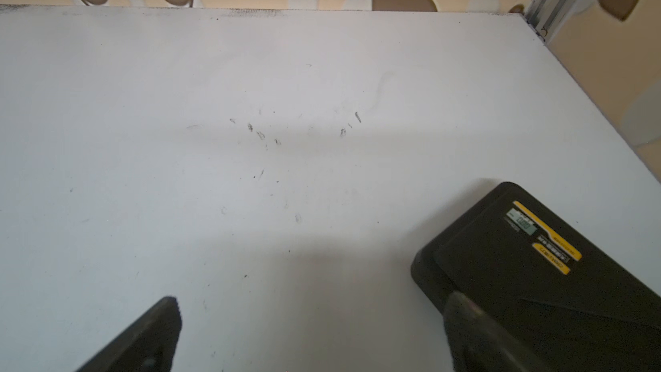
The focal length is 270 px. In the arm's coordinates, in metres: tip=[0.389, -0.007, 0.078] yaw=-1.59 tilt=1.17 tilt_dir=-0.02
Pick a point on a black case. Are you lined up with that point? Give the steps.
Black case: at (591, 299)
Where the gripper would land if lowered straight down: (308, 348)
Error right in the picture ≈ 0.149 m
Error up in the picture ≈ 0.018 m
Picture right, in the arm's axes = (cos(yaw), sin(yaw)) = (cos(-1.59), sin(-1.59)) = (-0.019, -1.000)
Picture up, in the arm's axes = (-sin(yaw), cos(yaw)) = (1.000, -0.019)
Move = error right · picture right + error up · picture up = 0.149 · (-0.019, -1.000) + 0.018 · (1.000, -0.019) = (0.015, -0.149) m
Target = tip + move = (0.389, -0.007) + (0.015, -0.149) = (0.404, -0.156) m
Distance to move = √(0.015² + (-0.149)²) = 0.150 m
Lined up (within 0.02 m)? 0.150 ≥ 0.02, so no
